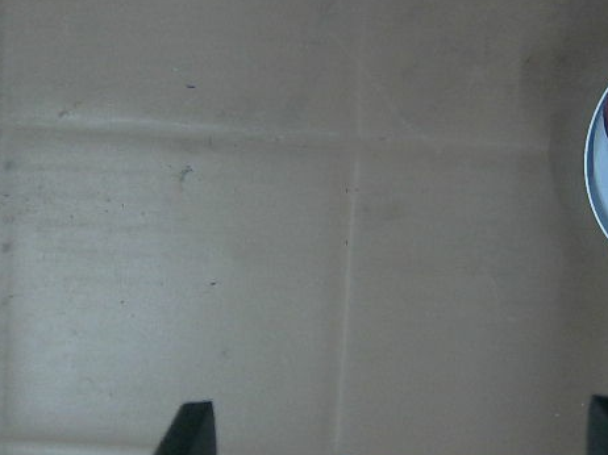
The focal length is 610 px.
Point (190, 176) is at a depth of 0.44 meters.
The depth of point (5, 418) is 0.48 meters.
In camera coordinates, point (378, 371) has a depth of 0.45 meters.
